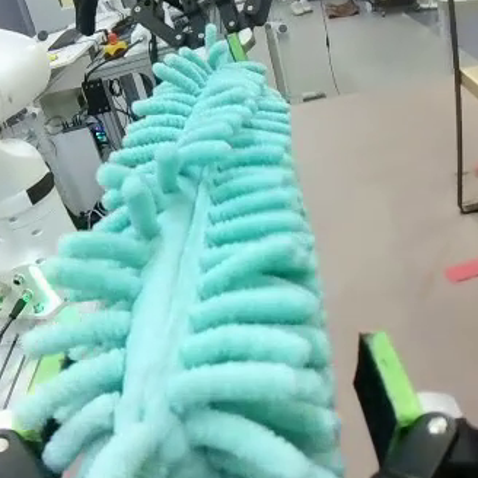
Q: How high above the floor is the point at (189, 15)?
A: It's 26.3 centimeters up.
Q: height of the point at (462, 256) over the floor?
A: Its height is 0.0 centimeters.
